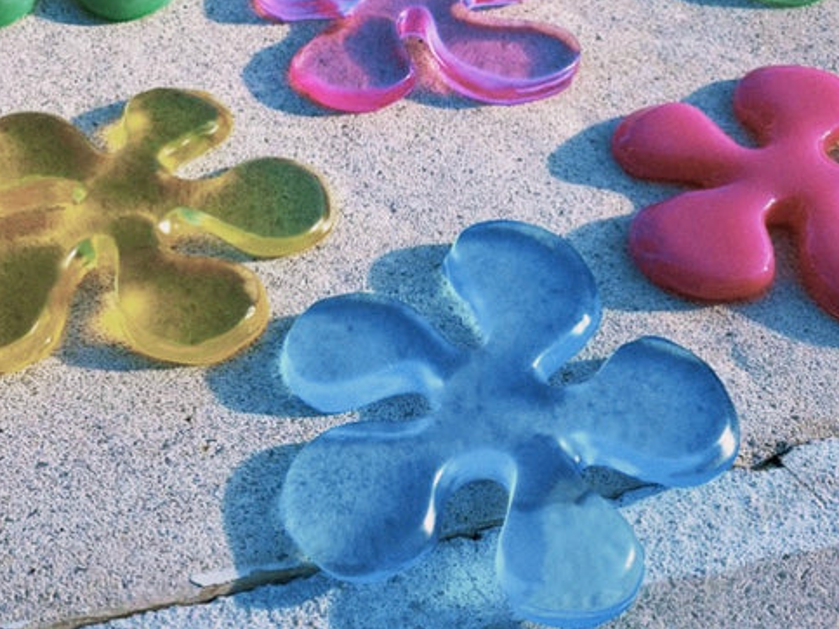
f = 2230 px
- Say the depth of the flower-shaped coaster located at (497, 426). Measure in inches.
- Approx. 22.9 in
- Say the depth of the pink iridescent coaster located at (417, 9). Measure in inches.
- Approx. 27.4 in
- Say the depth of the surface at (610, 162). Measure in inches.
- Approx. 25.9 in
- Say the depth of the surface at (96, 21). Measure in inches.
- Approx. 27.6 in
- Say the depth of the surface at (556, 230). Measure in inches.
- Approx. 25.1 in
- Say the depth of the surface at (132, 231). Measure in inches.
- Approx. 24.6 in
